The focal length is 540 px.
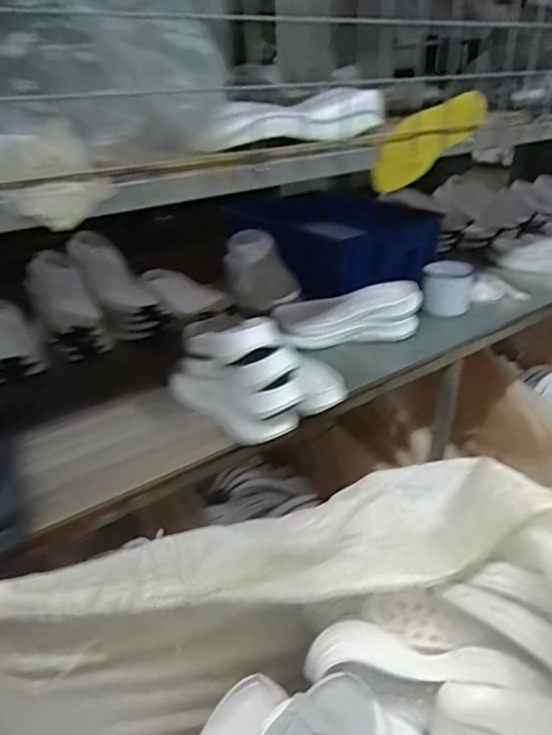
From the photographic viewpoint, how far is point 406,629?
0.614 m

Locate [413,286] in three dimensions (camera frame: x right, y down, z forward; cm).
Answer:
(27.9, -16.4, 109.9)

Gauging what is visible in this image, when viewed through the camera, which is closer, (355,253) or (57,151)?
(57,151)

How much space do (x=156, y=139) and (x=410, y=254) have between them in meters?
0.823

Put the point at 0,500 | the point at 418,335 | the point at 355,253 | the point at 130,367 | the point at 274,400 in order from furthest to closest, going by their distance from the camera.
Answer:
the point at 355,253 > the point at 418,335 > the point at 130,367 > the point at 274,400 > the point at 0,500

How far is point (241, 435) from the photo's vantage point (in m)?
0.800

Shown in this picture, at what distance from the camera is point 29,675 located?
0.361 metres

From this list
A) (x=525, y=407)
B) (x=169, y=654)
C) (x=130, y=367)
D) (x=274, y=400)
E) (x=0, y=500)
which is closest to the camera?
(x=169, y=654)

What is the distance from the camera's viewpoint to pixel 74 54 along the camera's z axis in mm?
483

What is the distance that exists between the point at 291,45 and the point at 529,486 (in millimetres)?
549

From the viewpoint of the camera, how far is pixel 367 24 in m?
0.674

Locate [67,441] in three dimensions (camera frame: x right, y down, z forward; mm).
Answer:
(-314, 111, 815)

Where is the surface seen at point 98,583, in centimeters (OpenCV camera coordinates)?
(-12.6, 15.3, 38.4)

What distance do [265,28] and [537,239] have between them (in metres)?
1.195

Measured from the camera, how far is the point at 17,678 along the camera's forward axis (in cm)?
35.6

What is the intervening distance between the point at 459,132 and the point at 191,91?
45.4 cm

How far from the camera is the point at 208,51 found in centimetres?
56.2

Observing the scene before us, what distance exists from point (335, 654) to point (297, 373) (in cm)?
35.5

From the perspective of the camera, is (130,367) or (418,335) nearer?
(130,367)

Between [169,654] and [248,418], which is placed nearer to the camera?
[169,654]

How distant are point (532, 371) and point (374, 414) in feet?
2.580

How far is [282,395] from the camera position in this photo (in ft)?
2.450

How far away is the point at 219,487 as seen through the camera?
58.91 inches
